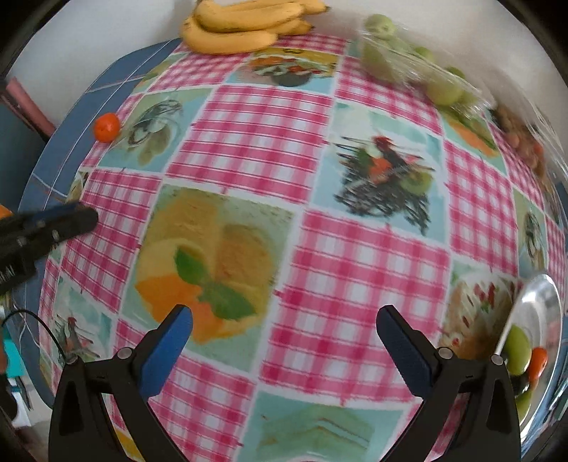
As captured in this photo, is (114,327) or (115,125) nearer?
(114,327)

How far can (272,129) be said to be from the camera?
0.547 feet

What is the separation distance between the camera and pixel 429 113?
17.0cm

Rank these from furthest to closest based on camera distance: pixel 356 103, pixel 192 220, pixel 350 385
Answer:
pixel 356 103
pixel 192 220
pixel 350 385

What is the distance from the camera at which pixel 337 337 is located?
12.8 centimetres

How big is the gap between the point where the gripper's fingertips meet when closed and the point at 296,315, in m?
0.012

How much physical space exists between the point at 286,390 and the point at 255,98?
0.246 meters

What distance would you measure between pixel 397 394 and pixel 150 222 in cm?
23.1

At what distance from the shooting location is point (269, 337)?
13.0 centimetres

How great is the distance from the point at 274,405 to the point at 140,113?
321 millimetres

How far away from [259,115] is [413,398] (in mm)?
269

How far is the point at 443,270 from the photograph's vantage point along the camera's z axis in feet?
0.440

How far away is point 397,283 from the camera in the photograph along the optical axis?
134mm

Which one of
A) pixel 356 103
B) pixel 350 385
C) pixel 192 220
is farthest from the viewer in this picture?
pixel 356 103

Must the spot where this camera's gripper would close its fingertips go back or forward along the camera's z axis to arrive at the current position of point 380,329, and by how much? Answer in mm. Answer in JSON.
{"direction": "back", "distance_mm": 34}

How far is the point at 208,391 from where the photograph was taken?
120 millimetres

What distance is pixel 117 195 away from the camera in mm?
160

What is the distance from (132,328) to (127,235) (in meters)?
0.077

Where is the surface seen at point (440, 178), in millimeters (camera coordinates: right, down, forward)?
(141, -59, 152)

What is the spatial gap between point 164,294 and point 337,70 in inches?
11.35

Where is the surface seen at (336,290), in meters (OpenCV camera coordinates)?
(0.034, 0.030, 0.136)

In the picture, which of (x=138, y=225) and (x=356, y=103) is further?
(x=356, y=103)

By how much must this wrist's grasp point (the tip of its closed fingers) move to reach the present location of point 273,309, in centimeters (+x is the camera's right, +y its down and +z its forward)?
(-0.7, 0.5, 0.5)

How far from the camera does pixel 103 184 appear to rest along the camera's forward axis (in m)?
0.165

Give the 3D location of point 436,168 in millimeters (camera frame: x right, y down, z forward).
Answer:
(140, -69, 155)

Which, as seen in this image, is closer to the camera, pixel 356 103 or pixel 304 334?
pixel 304 334

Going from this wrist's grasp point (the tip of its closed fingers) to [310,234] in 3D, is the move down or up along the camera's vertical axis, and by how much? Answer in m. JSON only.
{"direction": "up", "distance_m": 0.043}
